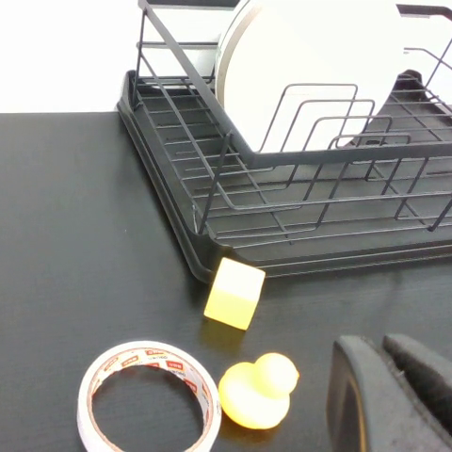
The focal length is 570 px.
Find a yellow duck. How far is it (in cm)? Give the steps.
Pixel: (257, 391)
Edges: (222, 406), (297, 381)
Span in pixels = sqrt((297 - 222)**2 + (406 - 381)**2) = 79 px
Real span ~ 5.3 cm
Depth = focal length * real span / span in pixels = 570 * 5.3 / 79 = 38.2 cm
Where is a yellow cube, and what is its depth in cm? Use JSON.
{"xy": [235, 294], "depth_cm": 44.0}
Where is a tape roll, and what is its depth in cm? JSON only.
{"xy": [148, 396], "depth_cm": 40.1}
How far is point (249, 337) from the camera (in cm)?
45.2
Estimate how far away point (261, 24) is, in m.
0.544
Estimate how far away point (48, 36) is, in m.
0.614
